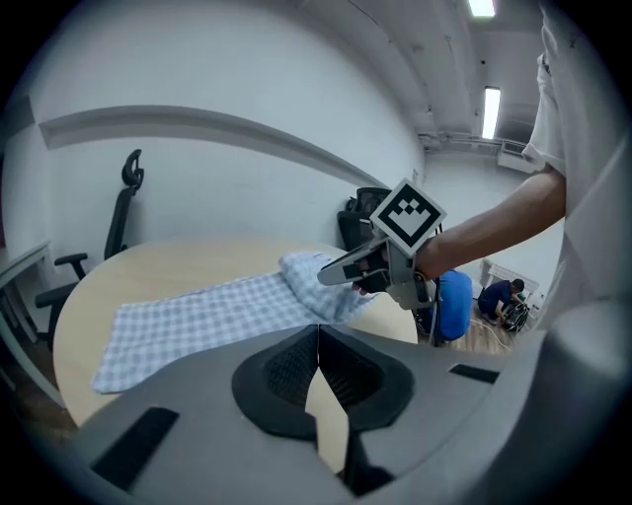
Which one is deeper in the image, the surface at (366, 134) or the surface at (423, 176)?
The surface at (423, 176)
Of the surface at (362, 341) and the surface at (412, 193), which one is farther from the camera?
The surface at (412, 193)
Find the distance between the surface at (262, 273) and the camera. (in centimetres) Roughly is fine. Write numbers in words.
Thirty-eight centimetres
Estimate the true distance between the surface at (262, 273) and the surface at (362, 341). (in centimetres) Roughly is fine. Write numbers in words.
Thirty-five centimetres
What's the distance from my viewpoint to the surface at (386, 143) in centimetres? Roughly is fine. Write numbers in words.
One hundred seventy-nine centimetres
